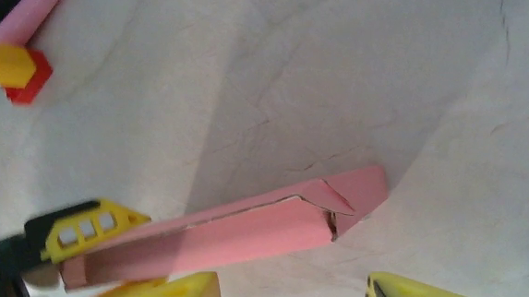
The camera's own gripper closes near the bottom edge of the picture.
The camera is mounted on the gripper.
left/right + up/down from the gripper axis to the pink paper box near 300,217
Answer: right by 4 millimeters, down by 22 millimeters
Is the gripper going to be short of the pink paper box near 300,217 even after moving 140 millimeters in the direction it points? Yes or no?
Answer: no
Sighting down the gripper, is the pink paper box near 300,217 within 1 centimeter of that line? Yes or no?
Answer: no
